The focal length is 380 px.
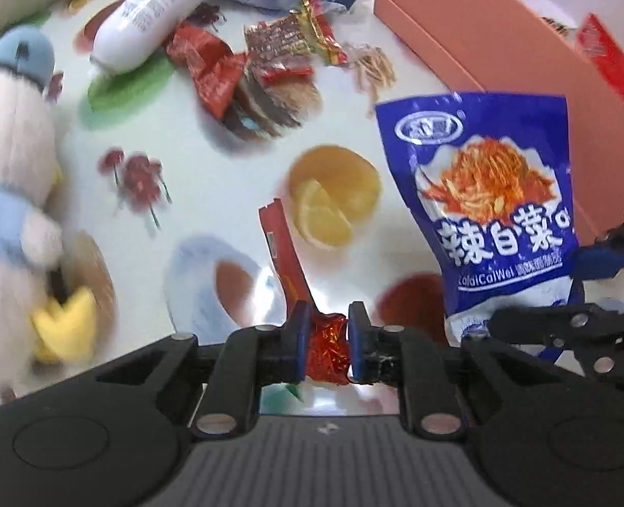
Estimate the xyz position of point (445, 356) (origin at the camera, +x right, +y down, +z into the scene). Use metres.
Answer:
(0.035, 0.028, 0.096)

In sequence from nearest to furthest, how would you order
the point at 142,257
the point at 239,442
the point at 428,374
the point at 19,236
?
the point at 239,442, the point at 428,374, the point at 19,236, the point at 142,257

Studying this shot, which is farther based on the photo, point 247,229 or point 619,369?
point 247,229

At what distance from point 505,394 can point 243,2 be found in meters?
0.43

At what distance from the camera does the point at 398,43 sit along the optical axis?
0.33 meters

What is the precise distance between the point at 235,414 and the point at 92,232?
0.24 meters

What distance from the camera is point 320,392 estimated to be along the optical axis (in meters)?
0.22

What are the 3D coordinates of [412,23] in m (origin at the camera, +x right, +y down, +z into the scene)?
(0.094, -0.218, 0.308)

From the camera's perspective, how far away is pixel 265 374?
100 mm

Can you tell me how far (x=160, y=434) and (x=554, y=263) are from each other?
175 mm

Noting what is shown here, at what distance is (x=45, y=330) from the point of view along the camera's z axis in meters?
0.18

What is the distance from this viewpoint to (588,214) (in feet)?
0.76

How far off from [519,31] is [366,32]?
0.17m

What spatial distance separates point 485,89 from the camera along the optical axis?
0.900 feet

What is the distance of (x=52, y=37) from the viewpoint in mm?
335

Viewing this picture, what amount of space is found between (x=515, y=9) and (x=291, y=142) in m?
0.20

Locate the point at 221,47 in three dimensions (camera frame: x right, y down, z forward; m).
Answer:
(-0.078, -0.171, 0.282)

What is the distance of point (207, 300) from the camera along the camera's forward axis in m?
0.24

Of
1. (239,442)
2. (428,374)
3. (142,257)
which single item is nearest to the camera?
(239,442)

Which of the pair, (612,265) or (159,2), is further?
(159,2)

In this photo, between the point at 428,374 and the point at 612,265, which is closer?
the point at 428,374

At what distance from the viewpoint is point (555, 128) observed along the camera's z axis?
17.0 cm

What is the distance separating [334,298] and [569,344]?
5.89 inches
